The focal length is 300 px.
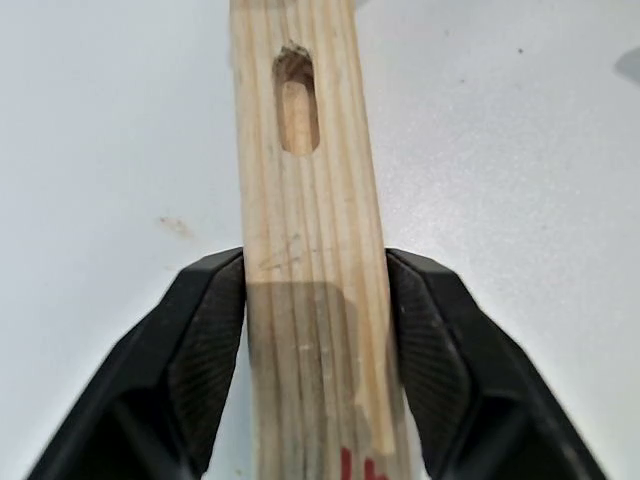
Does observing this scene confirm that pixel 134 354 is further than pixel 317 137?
No

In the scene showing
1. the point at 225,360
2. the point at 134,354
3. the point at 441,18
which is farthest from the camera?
the point at 441,18

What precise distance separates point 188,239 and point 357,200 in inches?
2.30

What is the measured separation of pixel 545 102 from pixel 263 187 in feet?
0.304

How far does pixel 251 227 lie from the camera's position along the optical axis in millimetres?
84

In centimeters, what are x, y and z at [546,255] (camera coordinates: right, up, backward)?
(6.7, -0.2, -8.9)

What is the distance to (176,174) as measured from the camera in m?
0.106

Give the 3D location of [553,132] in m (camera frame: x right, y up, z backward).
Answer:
(0.073, 0.036, -0.094)

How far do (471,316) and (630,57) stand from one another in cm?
10.8

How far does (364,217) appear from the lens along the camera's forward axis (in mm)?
84

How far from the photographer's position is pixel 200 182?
0.105 metres

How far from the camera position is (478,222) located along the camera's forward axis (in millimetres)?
93

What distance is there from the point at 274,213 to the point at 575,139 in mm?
95

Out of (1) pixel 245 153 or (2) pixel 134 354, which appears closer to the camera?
(2) pixel 134 354

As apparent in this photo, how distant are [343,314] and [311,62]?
76 mm

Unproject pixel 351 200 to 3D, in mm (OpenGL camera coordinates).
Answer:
(9, 13, -84)

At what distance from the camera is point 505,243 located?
3.60 inches

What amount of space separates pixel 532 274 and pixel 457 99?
60 mm

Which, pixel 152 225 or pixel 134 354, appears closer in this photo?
pixel 134 354

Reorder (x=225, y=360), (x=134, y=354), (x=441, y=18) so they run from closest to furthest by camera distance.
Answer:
(x=134, y=354)
(x=225, y=360)
(x=441, y=18)

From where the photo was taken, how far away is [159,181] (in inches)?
4.15

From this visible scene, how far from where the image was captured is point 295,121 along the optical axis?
0.094 m

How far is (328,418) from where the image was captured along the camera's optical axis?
0.250 feet
